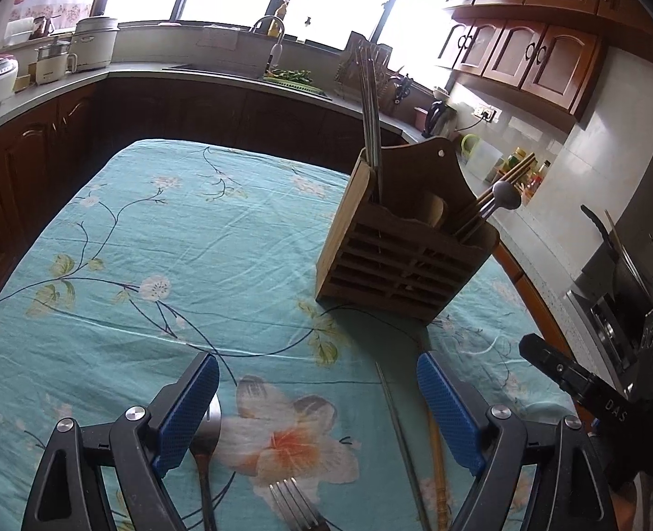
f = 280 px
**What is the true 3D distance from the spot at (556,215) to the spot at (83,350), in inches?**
48.5 in.

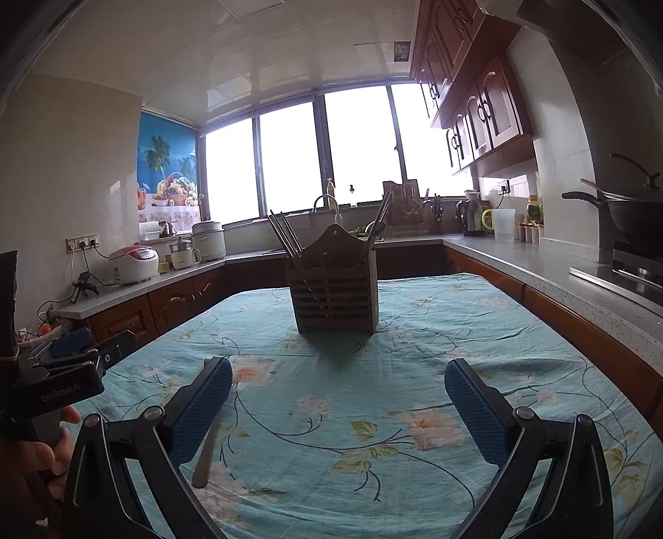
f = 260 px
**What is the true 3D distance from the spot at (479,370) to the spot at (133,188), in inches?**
81.9 in.

